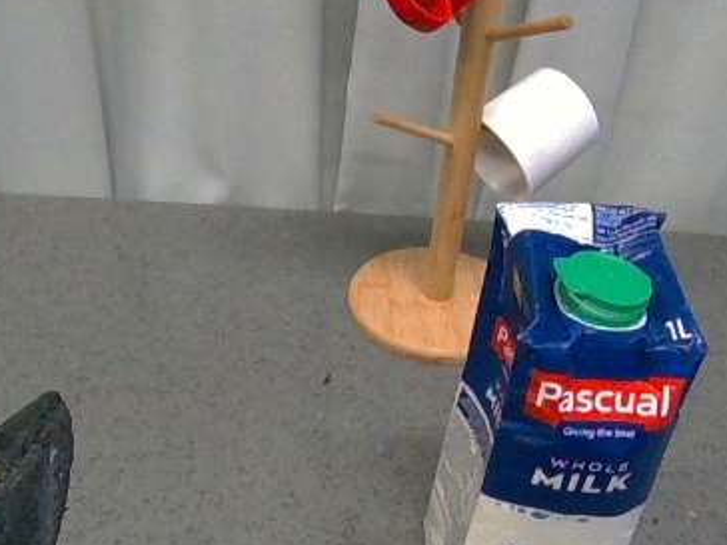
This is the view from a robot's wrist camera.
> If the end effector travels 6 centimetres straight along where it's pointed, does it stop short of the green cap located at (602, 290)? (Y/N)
Y
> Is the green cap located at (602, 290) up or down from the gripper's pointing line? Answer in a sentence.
For pointing at the green cap located at (602, 290), the required vertical shift in the gripper's frame is down.
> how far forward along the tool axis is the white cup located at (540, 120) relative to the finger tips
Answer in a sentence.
The approach-axis offset between the TCP and the white cup located at (540, 120) is 411 millimetres.
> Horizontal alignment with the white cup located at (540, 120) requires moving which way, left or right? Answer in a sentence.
For alignment with the white cup located at (540, 120), the direction of travel is right.
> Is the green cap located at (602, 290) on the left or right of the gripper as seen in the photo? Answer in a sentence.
Relative to the gripper, the green cap located at (602, 290) is on the right.
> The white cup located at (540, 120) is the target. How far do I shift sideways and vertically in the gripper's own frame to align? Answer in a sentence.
Aligning the claw with the white cup located at (540, 120) in the gripper's own frame takes 129 millimetres right and 101 millimetres down.
